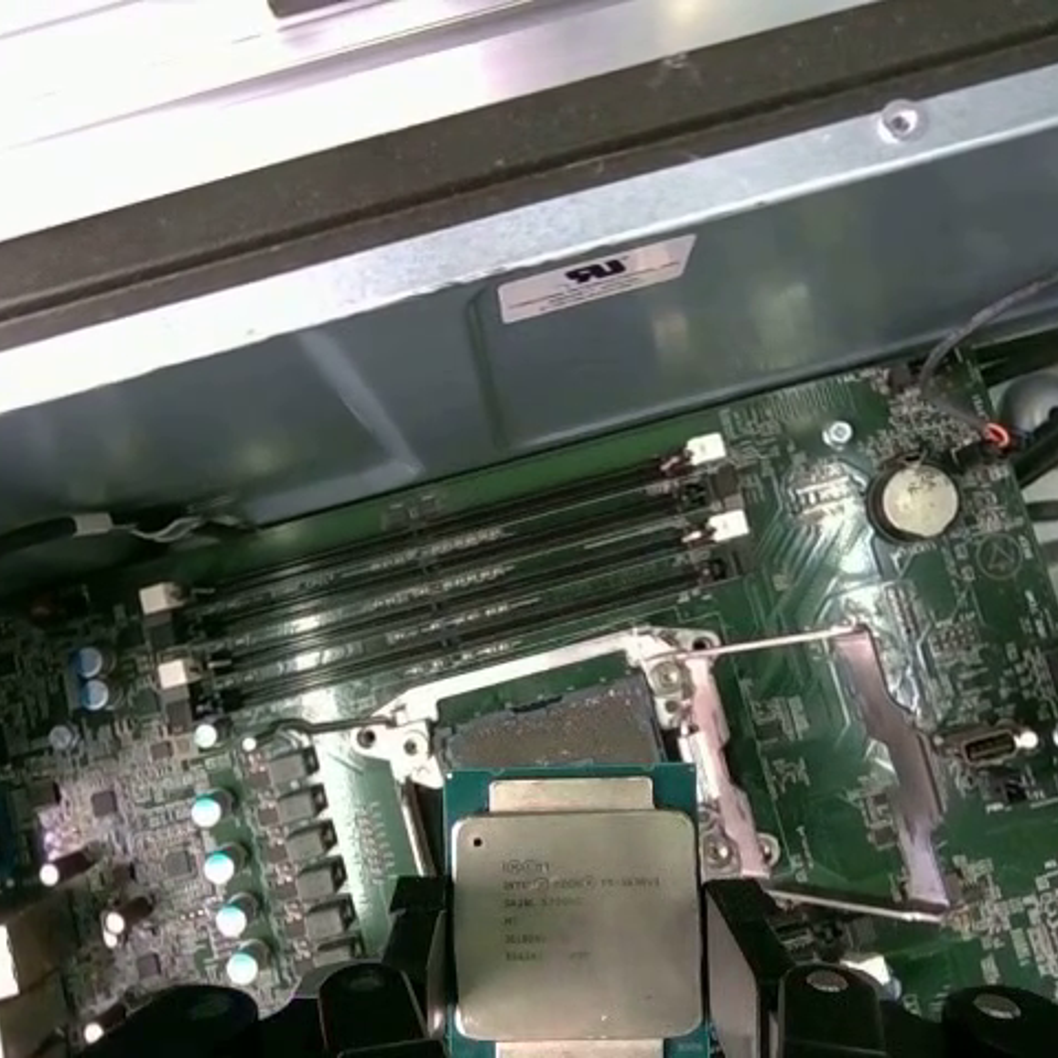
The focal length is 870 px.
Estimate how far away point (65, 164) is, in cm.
27.6
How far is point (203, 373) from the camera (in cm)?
12.4
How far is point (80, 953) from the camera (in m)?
0.234
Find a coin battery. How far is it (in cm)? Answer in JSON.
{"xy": [911, 497], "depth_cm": 23.3}
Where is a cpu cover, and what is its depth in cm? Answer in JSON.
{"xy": [902, 774], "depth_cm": 23.1}
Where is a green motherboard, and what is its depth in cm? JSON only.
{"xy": [1045, 884], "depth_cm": 22.7}
